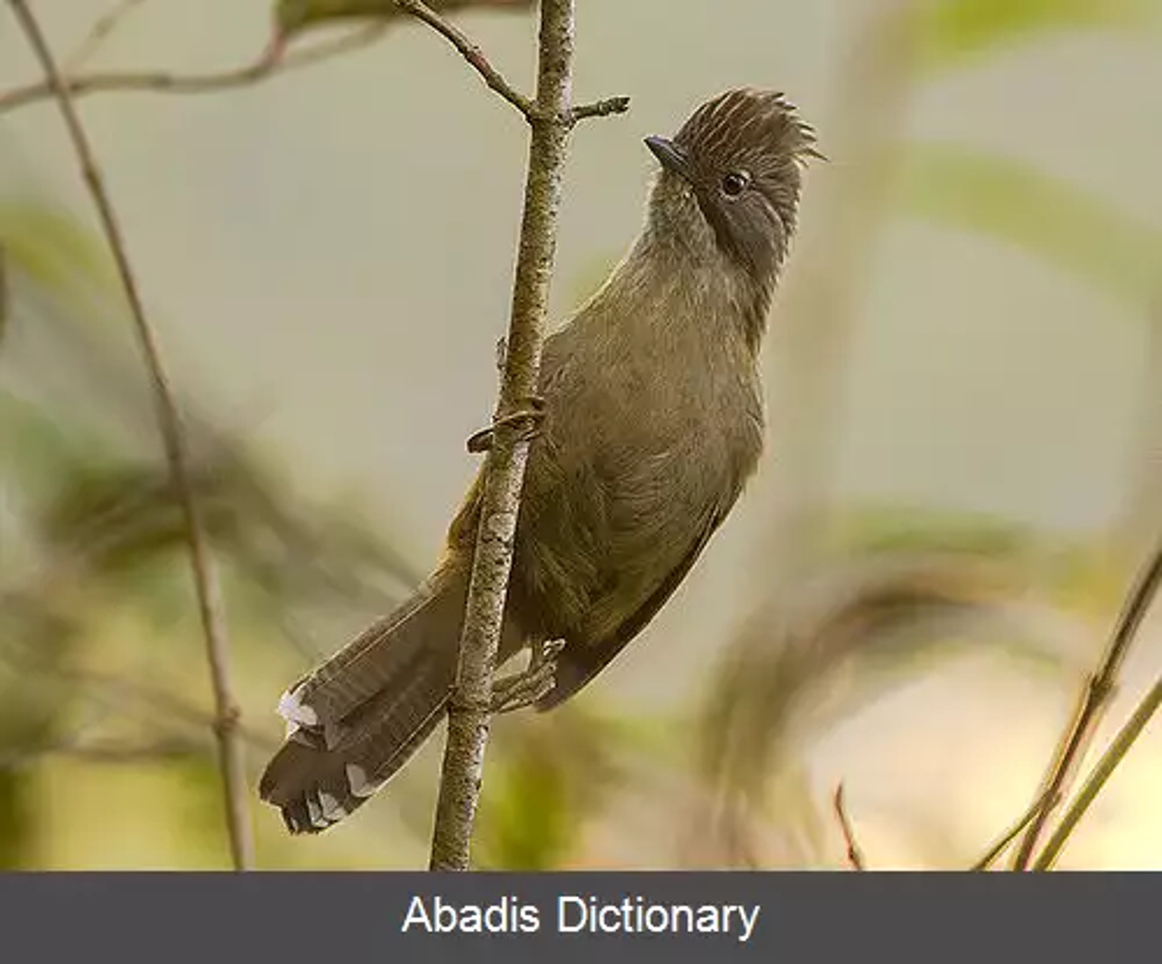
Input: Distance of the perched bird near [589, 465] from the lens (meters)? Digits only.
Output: 0.611
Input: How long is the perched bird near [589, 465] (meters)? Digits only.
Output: 0.195
